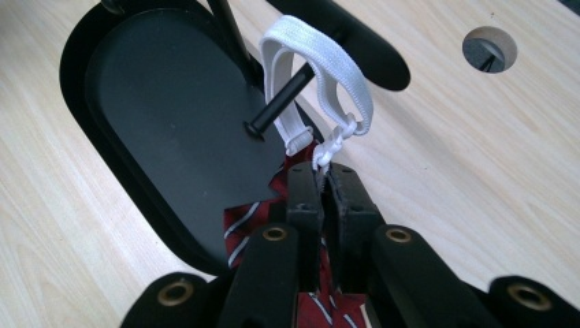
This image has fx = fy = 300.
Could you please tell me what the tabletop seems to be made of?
Light wood or wood-effect laminate
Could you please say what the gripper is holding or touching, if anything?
The gripper's jaws are closed around a white strap attached to dark red striped fabric.
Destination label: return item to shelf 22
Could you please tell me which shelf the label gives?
Shelf 22
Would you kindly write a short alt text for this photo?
A black robot gripper holds a striped red item with its white strap looped over a black peg, above a pale tabletop.
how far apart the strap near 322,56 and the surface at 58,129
32 cm
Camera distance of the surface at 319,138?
26 cm
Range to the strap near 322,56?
7 cm
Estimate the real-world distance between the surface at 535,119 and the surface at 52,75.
47 cm
